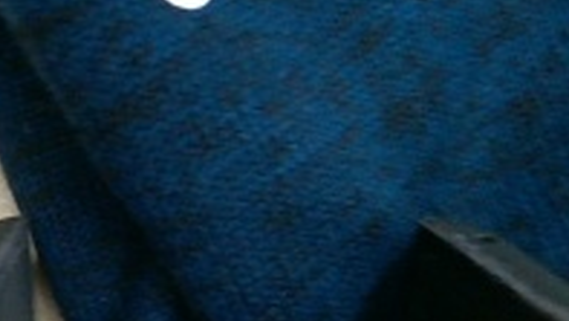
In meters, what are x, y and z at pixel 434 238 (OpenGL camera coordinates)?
(0.021, -0.011, -0.094)

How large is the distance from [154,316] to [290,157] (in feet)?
0.097

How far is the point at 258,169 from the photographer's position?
0.287 feet

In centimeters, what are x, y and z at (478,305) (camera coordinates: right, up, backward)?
(2.4, -1.8, -8.4)

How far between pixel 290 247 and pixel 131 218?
0.91 inches

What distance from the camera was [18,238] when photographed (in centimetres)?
8.3

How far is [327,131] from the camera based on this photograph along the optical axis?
0.315ft

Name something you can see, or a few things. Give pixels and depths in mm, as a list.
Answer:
- cloth (365, 93): 105 mm

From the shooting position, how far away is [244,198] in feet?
0.283

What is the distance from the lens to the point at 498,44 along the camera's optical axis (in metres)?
0.125

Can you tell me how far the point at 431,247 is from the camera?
0.310ft

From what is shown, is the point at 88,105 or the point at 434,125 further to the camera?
the point at 434,125

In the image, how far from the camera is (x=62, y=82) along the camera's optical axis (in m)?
0.081

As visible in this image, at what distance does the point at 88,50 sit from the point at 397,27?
0.055 m

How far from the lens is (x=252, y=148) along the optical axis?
8.8 centimetres

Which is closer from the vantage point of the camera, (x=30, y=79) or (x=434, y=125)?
(x=30, y=79)

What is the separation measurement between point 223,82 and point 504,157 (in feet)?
0.184

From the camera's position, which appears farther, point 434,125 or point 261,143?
point 434,125
